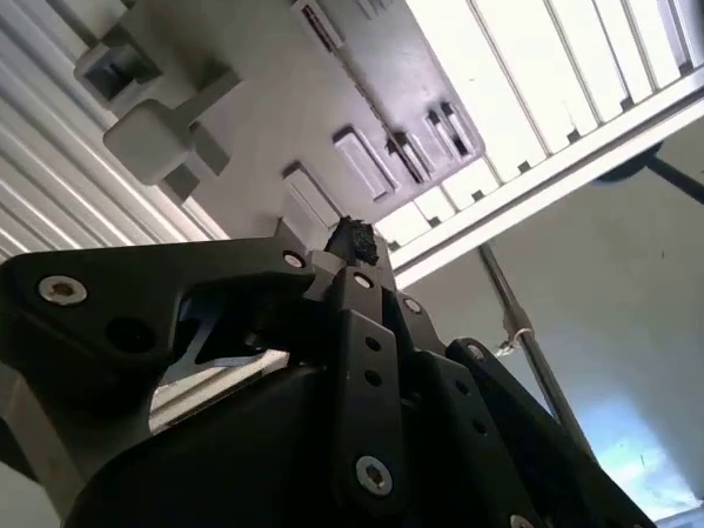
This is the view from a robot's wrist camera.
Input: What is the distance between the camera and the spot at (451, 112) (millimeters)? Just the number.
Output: 319
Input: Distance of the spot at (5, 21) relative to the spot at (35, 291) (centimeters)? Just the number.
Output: 34.1
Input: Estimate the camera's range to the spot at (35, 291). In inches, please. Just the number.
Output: 2.6
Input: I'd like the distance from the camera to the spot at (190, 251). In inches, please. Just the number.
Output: 3.6
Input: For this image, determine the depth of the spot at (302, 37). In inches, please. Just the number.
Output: 11.8
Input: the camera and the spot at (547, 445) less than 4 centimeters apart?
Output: no
